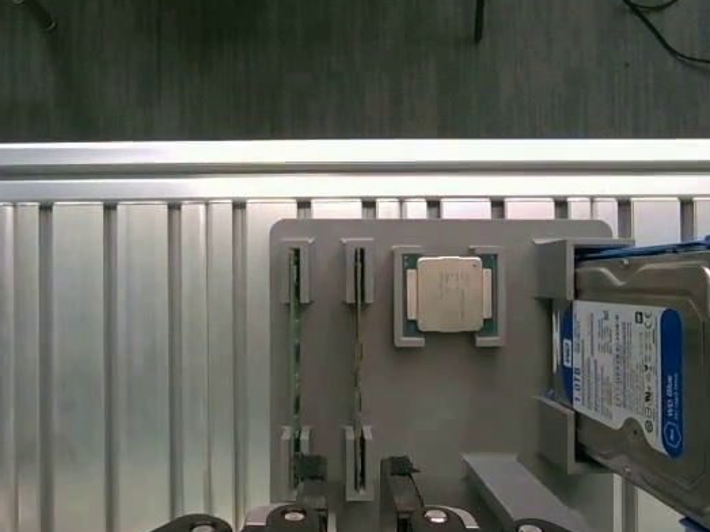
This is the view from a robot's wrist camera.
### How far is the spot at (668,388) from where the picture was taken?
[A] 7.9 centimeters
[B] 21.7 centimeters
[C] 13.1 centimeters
B

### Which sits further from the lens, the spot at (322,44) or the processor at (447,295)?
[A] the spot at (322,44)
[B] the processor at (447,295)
A

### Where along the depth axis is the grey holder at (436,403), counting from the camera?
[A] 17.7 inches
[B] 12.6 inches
B

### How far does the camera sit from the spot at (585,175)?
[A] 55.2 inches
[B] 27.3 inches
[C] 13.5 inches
C

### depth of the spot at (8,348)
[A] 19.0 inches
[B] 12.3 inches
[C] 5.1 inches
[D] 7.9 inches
B

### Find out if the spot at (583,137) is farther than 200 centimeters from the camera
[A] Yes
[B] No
B

